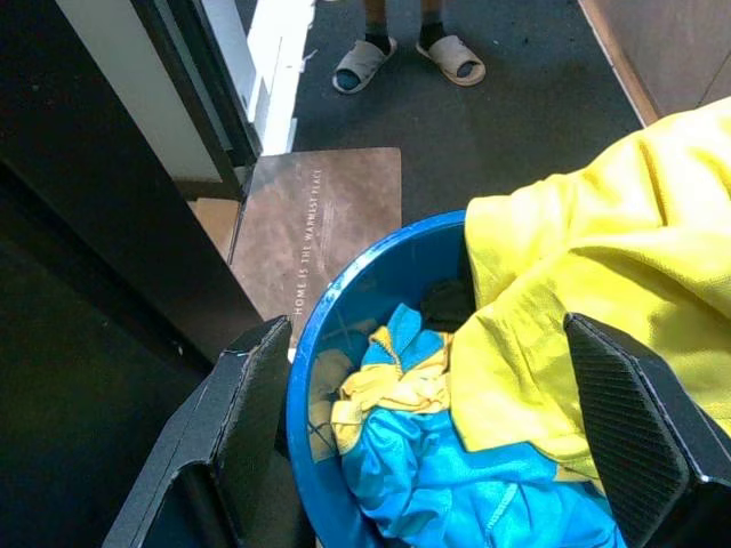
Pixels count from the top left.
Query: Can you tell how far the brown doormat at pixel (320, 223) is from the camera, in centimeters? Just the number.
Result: 105.2
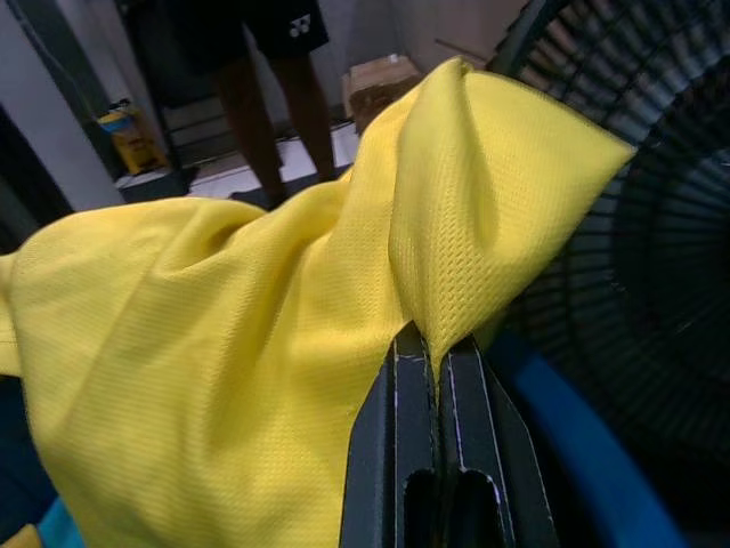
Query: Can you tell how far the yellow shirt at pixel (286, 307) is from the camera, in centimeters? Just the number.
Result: 14.1
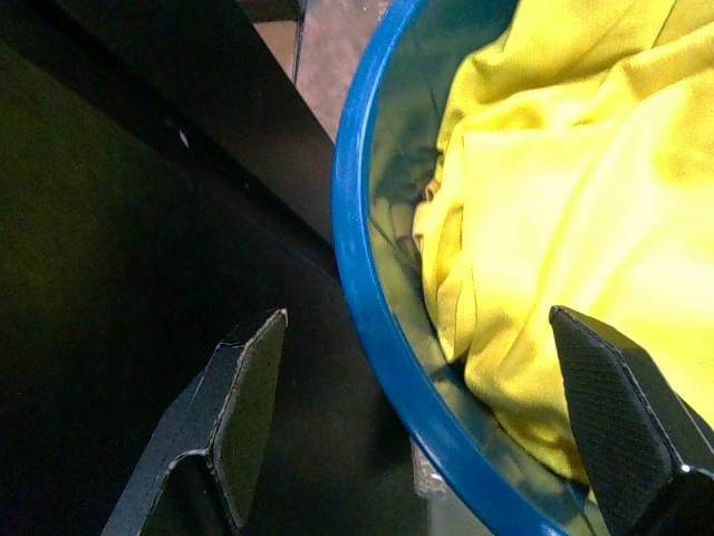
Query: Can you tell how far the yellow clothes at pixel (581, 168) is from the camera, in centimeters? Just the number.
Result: 20.9
